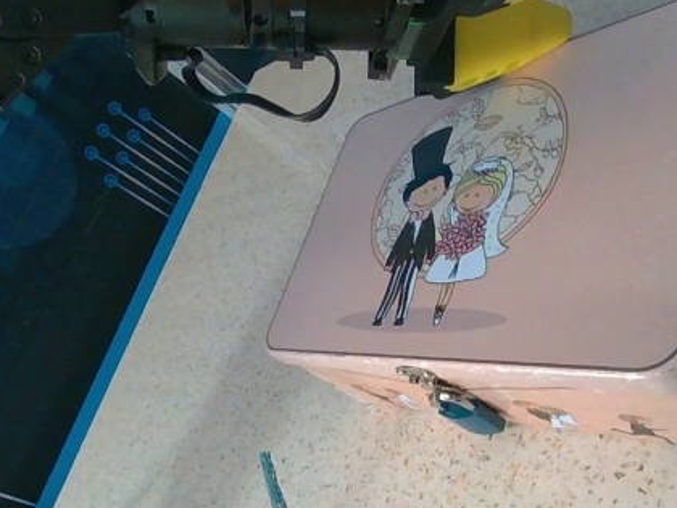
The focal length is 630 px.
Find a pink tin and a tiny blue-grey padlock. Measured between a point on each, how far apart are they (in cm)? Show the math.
Pink tin: at (552, 205), depth ≈ 27.1 cm
Tiny blue-grey padlock: at (471, 408), depth ≈ 31.4 cm
Difference across the image ≈ 9.6 cm
Depth difference = 31.4 − 27.1 = 4.3 cm
Distance = √(difference across the image² + depth difference²) = √(9.6² + 4.3²) = 10.5 cm
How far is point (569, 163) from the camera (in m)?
0.274
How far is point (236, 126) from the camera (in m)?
0.856
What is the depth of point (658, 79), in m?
0.259
